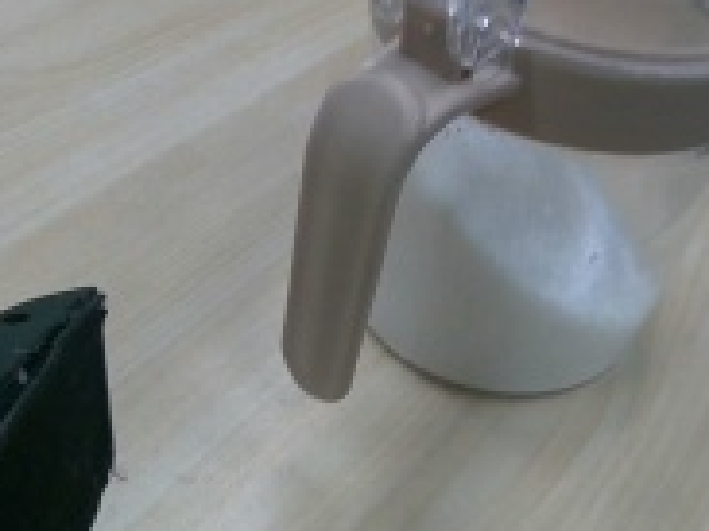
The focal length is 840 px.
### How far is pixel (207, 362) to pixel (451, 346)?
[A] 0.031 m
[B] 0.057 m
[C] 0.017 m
[B]

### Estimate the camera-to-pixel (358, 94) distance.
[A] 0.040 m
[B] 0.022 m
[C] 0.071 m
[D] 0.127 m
[D]

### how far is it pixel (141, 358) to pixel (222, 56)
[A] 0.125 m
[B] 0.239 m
[A]

